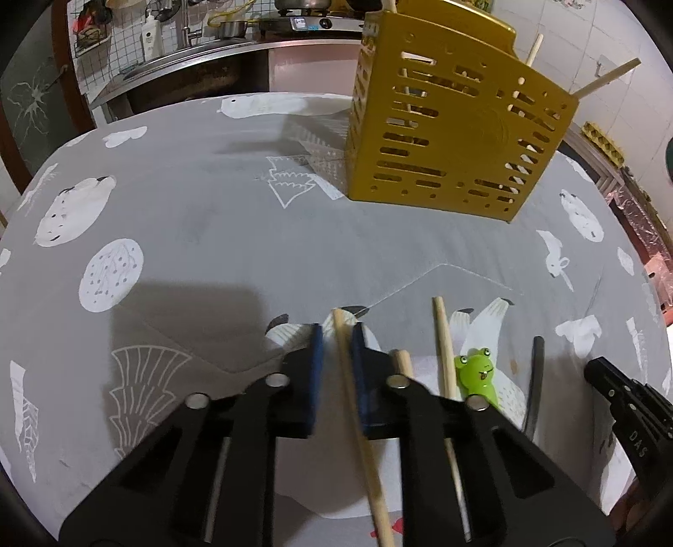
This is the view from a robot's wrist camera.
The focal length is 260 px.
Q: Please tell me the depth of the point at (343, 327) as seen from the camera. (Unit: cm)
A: Roughly 12.9 cm from the viewpoint.
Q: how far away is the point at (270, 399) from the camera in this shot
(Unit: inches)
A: Depth: 2.7 in.
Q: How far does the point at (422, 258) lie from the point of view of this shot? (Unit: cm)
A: Somewhere near 15.7 cm.
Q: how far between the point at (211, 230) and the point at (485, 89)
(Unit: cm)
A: 18.8 cm or so.
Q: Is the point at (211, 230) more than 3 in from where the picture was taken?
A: yes
